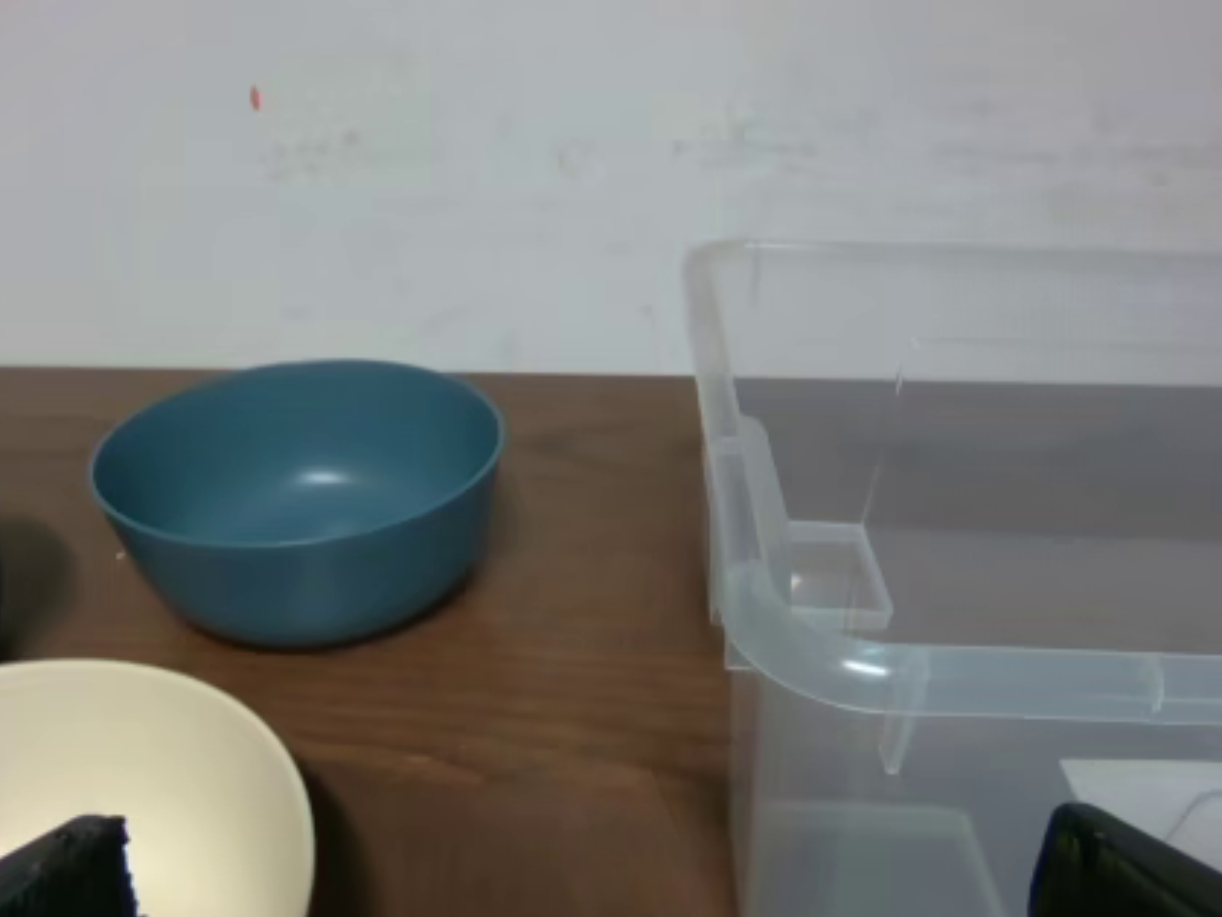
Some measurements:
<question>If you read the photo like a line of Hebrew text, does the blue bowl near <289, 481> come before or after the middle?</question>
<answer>after</answer>
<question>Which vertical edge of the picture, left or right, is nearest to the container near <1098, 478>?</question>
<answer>right</answer>
